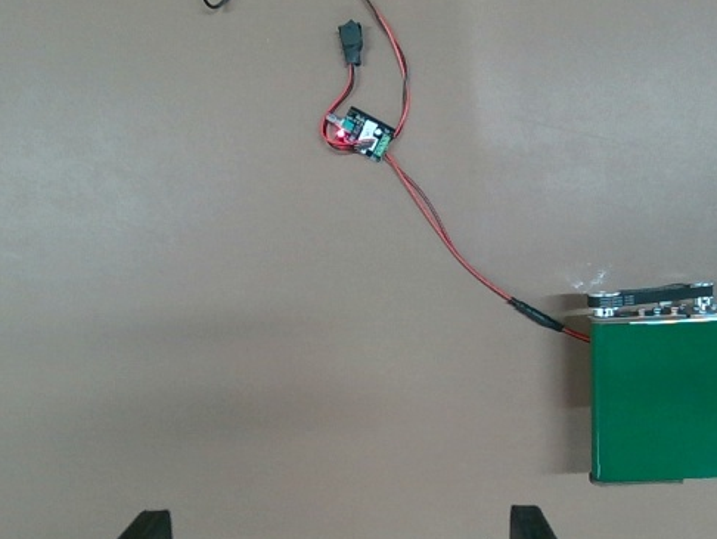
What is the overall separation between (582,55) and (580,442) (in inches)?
15.07

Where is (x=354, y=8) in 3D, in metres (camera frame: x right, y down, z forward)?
(-0.003, -0.247, 0.557)

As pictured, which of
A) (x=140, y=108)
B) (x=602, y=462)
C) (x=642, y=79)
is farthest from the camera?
(x=140, y=108)

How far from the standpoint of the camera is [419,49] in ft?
1.819

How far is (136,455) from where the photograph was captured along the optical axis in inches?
24.37

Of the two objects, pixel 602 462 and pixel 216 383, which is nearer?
pixel 602 462

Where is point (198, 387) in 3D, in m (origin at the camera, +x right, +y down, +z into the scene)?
(-0.169, 0.126, 0.605)

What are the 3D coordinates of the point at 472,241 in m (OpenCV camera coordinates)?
(0.114, -0.027, 0.566)

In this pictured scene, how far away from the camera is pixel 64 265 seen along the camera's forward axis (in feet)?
1.989

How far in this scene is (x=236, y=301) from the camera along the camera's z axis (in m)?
0.593

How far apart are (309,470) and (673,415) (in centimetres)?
36.3

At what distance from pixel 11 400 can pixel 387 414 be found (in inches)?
16.16

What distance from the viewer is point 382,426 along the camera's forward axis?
59.1 cm

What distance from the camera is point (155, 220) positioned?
0.593 meters

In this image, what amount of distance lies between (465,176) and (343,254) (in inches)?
5.63

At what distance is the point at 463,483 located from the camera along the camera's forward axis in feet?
1.933

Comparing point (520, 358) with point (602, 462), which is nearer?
point (602, 462)

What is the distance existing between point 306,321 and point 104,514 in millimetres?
321

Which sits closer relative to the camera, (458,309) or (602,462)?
(602,462)

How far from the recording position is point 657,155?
0.543m

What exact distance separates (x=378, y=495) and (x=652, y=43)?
20.62 inches

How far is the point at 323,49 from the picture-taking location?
1.846 feet

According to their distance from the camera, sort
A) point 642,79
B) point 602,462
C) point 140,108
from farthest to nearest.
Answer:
point 140,108 > point 642,79 > point 602,462
